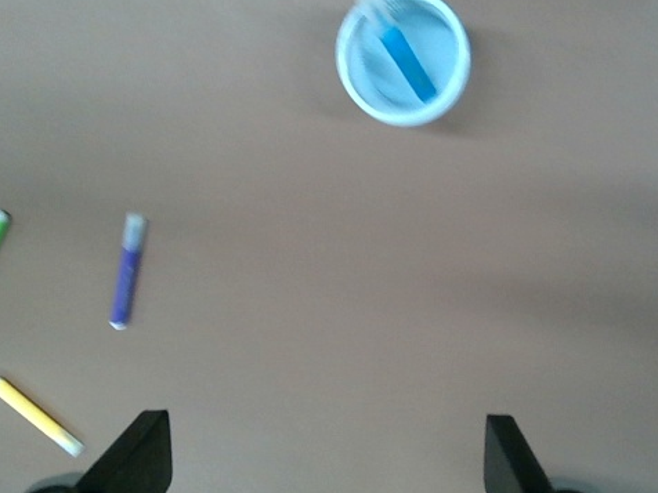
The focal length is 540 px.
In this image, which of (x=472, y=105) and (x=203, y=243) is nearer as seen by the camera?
(x=472, y=105)

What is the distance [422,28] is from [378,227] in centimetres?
18.1

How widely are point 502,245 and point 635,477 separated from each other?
0.290m

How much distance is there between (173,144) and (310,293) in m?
0.197

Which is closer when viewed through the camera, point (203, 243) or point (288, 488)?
point (203, 243)

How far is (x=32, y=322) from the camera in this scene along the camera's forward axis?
2.072 ft

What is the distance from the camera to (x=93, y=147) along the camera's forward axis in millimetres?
545

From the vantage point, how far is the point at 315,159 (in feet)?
1.637

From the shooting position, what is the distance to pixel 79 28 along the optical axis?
1.669ft

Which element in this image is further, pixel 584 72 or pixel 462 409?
pixel 462 409

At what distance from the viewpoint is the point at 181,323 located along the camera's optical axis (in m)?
0.589

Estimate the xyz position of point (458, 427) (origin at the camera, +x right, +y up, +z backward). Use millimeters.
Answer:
(136, -190, -558)

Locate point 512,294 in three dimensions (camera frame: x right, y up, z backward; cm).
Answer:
(17.5, -4.6, -49.9)

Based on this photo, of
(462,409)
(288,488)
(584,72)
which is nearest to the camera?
(584,72)

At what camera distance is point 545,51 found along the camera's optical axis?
427mm

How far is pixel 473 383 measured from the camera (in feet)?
1.763

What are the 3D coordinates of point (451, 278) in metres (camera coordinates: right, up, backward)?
(0.118, -0.030, -0.507)

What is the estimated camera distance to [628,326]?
48.5cm

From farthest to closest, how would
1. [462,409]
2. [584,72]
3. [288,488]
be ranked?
[288,488], [462,409], [584,72]

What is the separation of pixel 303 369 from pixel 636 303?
336 millimetres

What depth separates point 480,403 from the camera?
1.784ft

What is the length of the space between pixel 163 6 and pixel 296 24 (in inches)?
4.87

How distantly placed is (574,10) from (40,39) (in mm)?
484
